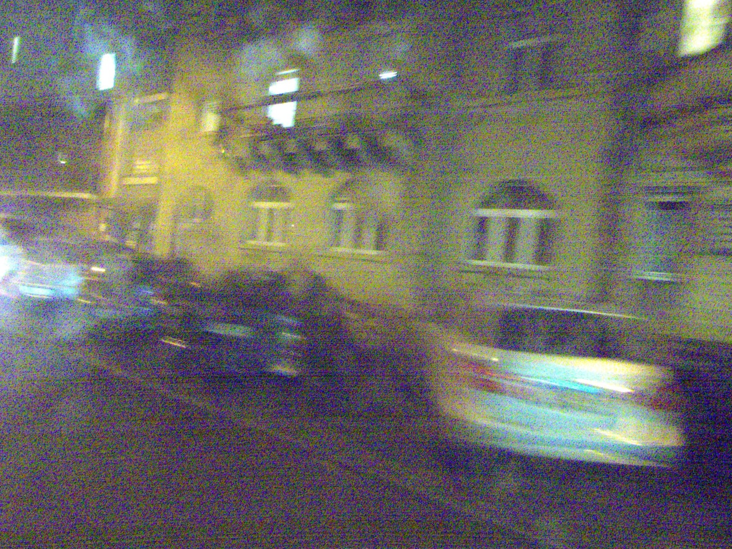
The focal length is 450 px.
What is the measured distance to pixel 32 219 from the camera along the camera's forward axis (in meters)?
10.5

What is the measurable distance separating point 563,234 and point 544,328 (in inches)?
257

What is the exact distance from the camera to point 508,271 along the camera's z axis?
9802 mm

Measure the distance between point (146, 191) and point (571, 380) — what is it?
63.0 ft

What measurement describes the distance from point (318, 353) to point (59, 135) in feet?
69.9

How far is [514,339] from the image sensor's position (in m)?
3.49

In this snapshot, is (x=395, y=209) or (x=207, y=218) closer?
(x=395, y=209)

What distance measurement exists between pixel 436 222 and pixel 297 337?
6553mm

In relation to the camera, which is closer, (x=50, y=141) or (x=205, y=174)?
(x=205, y=174)

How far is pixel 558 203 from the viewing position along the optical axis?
9591 mm

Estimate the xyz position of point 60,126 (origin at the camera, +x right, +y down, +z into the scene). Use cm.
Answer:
(-1380, -642, 2094)

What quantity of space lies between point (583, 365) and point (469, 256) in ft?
24.3

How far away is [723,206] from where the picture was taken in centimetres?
795

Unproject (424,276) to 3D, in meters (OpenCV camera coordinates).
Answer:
(1.39, 0.04, 10.69)

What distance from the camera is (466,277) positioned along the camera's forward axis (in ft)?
34.1

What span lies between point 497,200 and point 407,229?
7.39 ft

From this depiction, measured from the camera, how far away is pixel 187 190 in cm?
1676

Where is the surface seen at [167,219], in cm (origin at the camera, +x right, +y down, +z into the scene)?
(-740, -197, 1707)

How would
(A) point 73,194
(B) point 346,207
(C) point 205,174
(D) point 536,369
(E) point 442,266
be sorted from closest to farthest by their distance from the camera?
1. (D) point 536,369
2. (E) point 442,266
3. (B) point 346,207
4. (C) point 205,174
5. (A) point 73,194

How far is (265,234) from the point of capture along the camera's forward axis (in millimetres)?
14084

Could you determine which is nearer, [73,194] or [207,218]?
[207,218]

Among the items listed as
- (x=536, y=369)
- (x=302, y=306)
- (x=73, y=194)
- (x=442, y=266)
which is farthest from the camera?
(x=73, y=194)

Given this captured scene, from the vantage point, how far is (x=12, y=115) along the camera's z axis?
23200 millimetres
